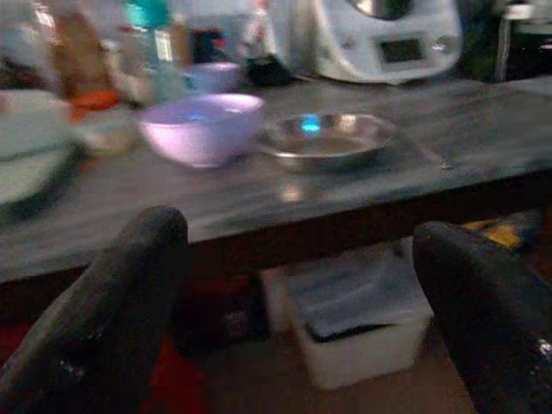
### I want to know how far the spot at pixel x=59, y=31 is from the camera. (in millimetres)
I'd say 685 mm.

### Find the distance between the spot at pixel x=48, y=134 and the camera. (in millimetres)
It's 452 mm away.

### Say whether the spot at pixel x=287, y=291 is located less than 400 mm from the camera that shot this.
No

